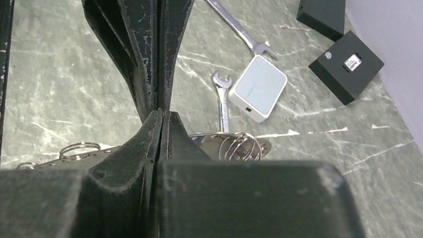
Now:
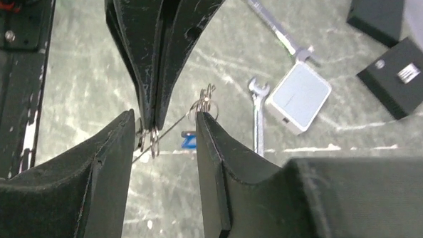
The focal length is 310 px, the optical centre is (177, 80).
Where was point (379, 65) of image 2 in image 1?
[327, 56]
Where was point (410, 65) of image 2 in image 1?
[353, 56]
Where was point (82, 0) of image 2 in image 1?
[43, 0]
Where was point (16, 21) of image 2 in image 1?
out of view
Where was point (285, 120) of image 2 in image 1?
[248, 109]
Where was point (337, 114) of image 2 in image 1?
[294, 102]
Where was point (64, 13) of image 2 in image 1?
[24, 12]
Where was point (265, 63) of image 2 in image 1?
[226, 57]
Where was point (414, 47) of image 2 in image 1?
[355, 39]
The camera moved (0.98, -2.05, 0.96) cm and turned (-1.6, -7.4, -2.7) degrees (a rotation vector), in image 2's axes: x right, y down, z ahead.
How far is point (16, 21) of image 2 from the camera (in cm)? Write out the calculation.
In image 1: out of view, so can't triangulate
Depth by eye ≈ 42.6 cm
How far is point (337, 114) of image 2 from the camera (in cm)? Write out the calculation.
In image 1: (294, 102)
Lens distortion: small
Without the rotation = (294, 102) rotated by (1.6, 7.4, 2.7) degrees = (341, 101)
Shift in y = 101 − 114 = -13 px
Pixels from centre = 101 − 80 = 21 px
Depth = (focal length × move down − pixels from centre × move ahead) ÷ shift = (310 × (-2.05) − 21 × 0.96) ÷ (-13) = (-635.5 − 20.16) ÷ (-13) = -655.66 ÷ (-13) = 50.4 cm
